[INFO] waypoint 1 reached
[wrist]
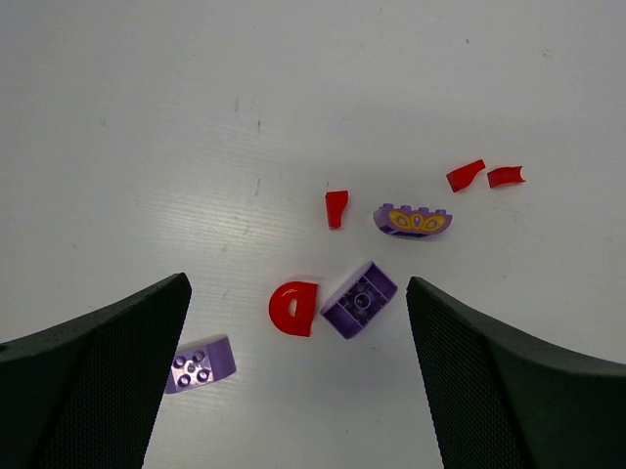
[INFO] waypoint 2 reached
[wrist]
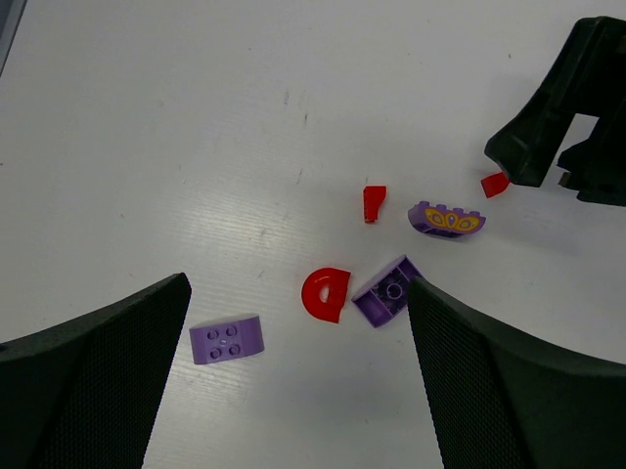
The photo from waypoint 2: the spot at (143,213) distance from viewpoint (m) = 0.356
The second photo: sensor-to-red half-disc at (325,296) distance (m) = 0.346
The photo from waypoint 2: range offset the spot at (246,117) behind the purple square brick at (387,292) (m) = 0.055
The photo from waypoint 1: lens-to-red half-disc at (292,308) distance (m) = 0.336
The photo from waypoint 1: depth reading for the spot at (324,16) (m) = 0.369
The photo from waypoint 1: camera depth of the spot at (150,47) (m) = 0.356
